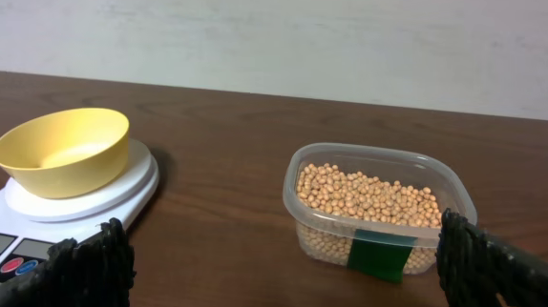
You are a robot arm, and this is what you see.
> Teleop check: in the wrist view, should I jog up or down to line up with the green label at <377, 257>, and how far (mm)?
down by 125 mm
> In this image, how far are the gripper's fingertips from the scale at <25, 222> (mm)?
314 mm
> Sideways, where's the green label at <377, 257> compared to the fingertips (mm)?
right by 83 mm
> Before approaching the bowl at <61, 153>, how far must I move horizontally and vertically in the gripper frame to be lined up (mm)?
left by 244 mm, down by 85 mm
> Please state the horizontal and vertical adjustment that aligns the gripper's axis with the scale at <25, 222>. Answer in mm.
left by 242 mm, down by 122 mm
